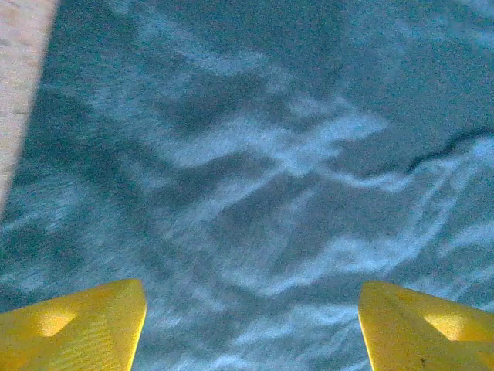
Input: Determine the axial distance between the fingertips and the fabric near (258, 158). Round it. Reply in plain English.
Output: The along-axis distance from the fingertips to the fabric works out to 7cm.
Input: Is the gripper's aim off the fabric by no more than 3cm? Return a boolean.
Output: True
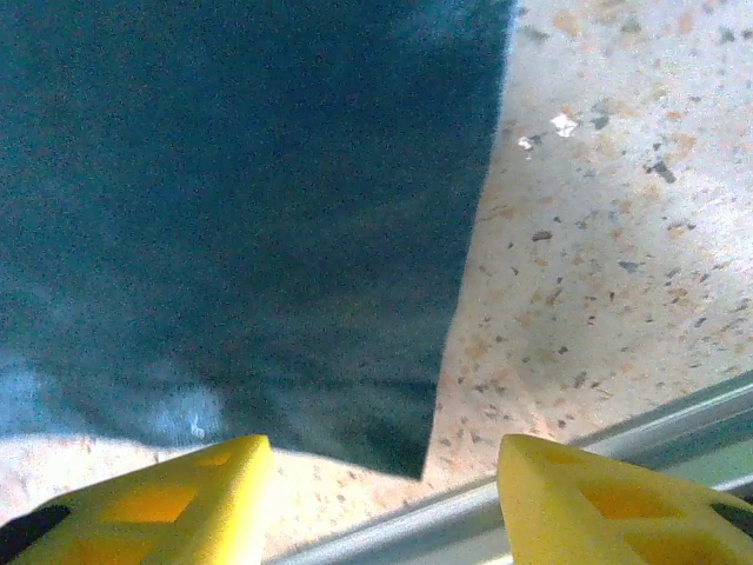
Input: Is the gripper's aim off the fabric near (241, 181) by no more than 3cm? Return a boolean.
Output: False
